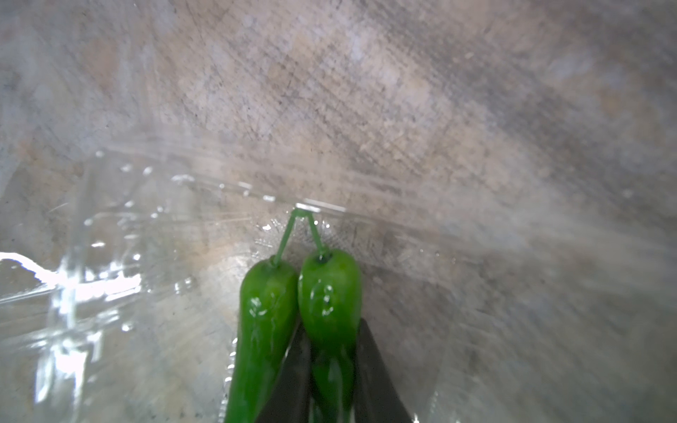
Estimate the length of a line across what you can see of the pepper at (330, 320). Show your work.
Actual span ~ 1.9 cm
Edges: (302, 320), (359, 320)
Apparent span = 359 - 302 = 57 px
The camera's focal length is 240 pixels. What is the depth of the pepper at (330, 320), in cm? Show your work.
Distance from the camera = focal length * actual span / apparent span = 240 * 1.9 / 57 = 8.0 cm
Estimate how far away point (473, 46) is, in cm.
8.9
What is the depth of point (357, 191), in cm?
9.8
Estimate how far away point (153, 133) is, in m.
0.115
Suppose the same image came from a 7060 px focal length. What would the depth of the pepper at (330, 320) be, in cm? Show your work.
Distance from the camera = focal length * actual span / apparent span = 7060 * 1.9 / 57 = 235.3 cm
